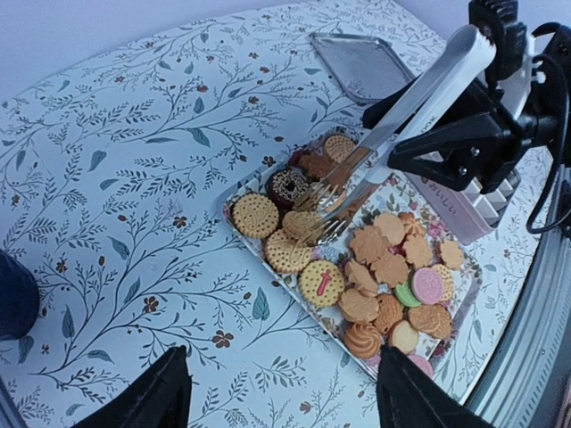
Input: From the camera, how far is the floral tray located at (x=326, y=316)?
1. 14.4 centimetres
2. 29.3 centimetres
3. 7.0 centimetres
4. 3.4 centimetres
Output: 2
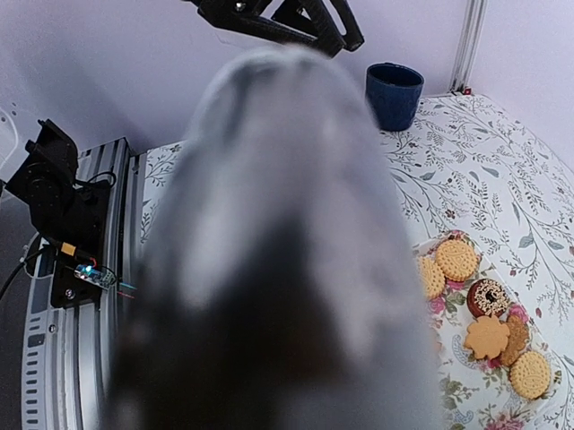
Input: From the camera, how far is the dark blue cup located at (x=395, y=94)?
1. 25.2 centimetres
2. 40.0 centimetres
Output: 2
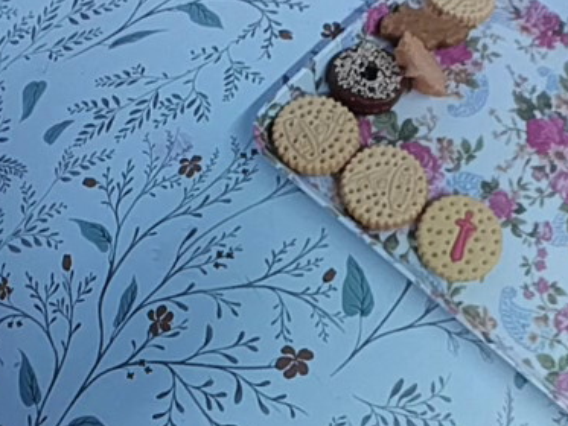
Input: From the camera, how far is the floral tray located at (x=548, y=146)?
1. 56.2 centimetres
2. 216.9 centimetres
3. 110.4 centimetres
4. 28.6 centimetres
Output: 4
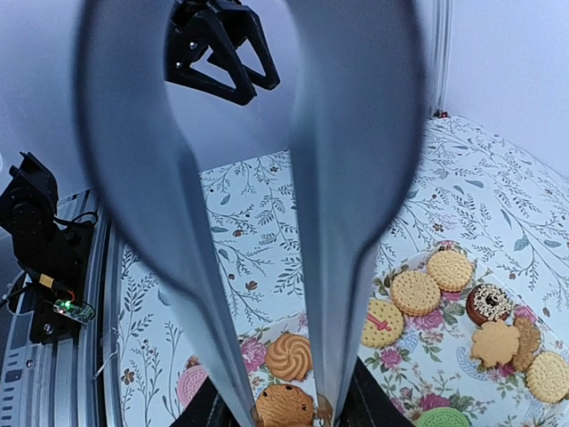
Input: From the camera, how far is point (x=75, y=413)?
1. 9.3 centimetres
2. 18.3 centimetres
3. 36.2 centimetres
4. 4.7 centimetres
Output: 2
